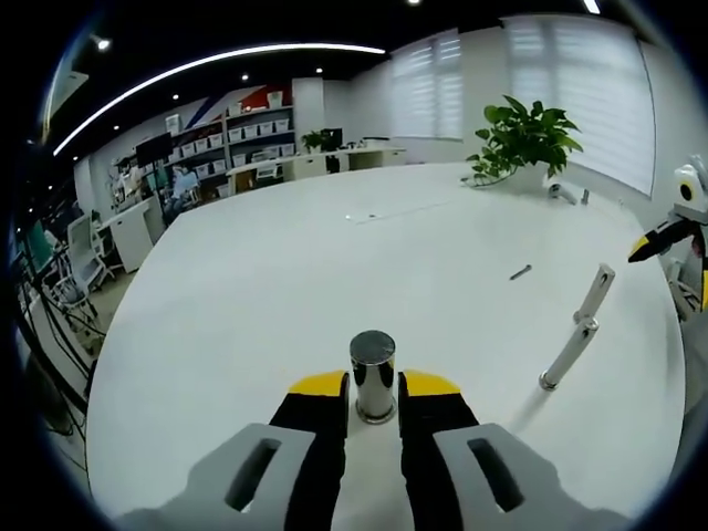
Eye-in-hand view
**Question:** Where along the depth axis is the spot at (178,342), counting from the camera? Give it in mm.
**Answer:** 166

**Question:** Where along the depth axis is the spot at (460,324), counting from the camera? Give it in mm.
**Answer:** 189

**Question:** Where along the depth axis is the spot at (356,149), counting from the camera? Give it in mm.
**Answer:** 2939

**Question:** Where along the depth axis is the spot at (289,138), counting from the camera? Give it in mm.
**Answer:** 4052

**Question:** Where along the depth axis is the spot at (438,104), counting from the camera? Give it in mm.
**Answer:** 2603

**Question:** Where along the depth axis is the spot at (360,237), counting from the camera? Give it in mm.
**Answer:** 346

